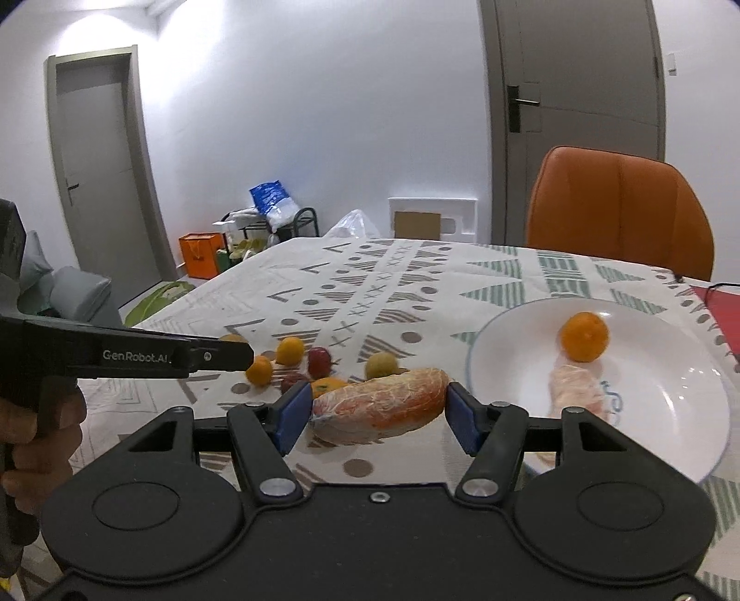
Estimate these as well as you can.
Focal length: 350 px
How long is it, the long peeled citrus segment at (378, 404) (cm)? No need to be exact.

Estimated 5 cm.

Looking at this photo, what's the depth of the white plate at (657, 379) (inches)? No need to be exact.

The depth is 8 in.

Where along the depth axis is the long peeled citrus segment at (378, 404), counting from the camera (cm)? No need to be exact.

Estimated at 12 cm.

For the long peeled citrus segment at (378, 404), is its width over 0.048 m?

no

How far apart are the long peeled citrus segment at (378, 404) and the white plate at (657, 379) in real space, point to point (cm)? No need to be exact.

~24 cm

